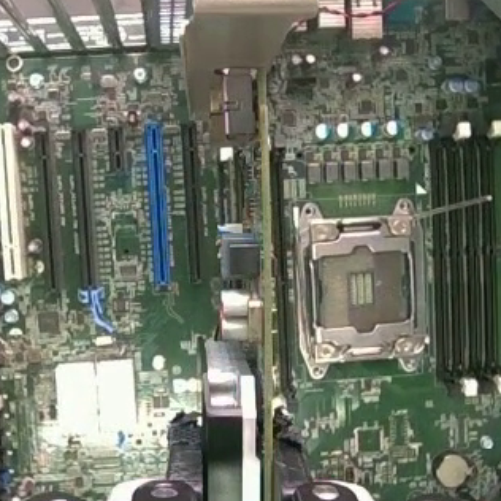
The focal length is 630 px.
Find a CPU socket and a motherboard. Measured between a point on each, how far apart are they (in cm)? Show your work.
CPU socket: at (360, 313), depth ≈ 36.5 cm
Motherboard: at (103, 213), depth ≈ 35.6 cm
Offset in the image plane ≈ 15.9 cm
Depth offset = 36.5 - 35.6 = 0.9 cm
Distance = sqrt(offset in the image plane^2 + depth offset^2) = sqrt(15.9^2 + 0.9^2) = 15.9 cm
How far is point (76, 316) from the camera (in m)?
0.359
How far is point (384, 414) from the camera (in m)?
0.373
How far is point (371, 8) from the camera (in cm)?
32.8
